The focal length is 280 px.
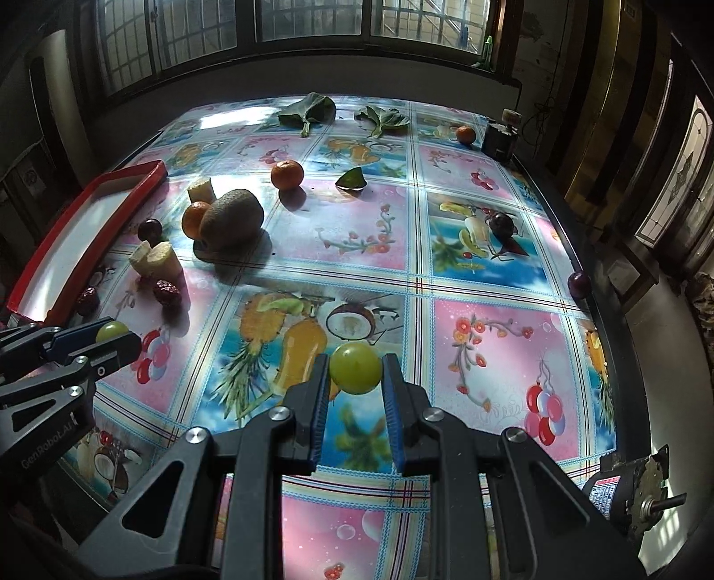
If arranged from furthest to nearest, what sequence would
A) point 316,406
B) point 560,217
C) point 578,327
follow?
point 560,217 > point 578,327 > point 316,406

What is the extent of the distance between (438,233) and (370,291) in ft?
0.31

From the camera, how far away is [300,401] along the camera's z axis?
0.287 feet

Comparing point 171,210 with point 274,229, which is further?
point 171,210

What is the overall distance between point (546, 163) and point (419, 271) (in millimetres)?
1403

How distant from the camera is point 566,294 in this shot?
203 millimetres

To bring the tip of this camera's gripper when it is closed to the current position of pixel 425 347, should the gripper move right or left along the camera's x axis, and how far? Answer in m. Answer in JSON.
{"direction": "right", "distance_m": 0.045}

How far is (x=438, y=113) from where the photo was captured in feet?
1.46

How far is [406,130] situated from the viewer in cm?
40.7

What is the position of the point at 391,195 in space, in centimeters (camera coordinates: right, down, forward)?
(4.0, -10.4, 27.5)

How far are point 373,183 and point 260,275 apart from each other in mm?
166

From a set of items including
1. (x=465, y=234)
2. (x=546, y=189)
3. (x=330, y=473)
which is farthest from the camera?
(x=546, y=189)

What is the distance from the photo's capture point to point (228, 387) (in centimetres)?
15.0

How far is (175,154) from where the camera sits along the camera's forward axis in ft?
1.22

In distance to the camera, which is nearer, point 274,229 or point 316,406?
point 316,406

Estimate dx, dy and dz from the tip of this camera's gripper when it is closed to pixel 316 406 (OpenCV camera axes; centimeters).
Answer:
(-1.4, 0.1, -4.3)

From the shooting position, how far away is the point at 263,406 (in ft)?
0.48

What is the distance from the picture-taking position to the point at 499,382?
0.16 metres

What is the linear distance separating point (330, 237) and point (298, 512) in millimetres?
206

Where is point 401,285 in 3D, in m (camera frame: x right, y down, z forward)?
(0.036, -0.007, 0.203)

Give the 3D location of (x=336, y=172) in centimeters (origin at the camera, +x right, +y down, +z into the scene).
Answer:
(-2.0, -14.3, 30.1)

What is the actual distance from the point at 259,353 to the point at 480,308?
0.527ft

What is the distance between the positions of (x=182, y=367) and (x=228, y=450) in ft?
0.40

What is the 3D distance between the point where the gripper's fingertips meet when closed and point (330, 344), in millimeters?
47

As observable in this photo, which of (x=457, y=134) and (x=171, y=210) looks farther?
(x=457, y=134)

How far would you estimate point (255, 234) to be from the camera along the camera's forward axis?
23.3 centimetres

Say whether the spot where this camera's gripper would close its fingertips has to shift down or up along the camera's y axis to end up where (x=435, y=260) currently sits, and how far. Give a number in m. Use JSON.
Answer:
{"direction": "up", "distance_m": 0.064}
